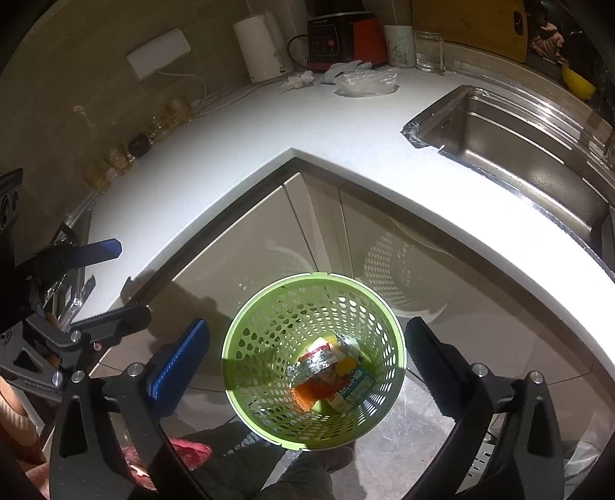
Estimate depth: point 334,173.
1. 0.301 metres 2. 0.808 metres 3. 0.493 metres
1. 0.301 metres
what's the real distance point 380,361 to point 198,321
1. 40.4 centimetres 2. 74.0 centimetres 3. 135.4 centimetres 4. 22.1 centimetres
1. 40.4 centimetres
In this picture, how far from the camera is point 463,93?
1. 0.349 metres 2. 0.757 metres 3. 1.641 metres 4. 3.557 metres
1. 0.349 metres
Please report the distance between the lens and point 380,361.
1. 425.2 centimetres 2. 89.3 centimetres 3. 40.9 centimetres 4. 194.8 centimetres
3. 40.9 centimetres
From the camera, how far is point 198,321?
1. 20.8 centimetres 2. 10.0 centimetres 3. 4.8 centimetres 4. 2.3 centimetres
2. 10.0 centimetres
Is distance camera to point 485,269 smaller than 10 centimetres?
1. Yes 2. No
2. No
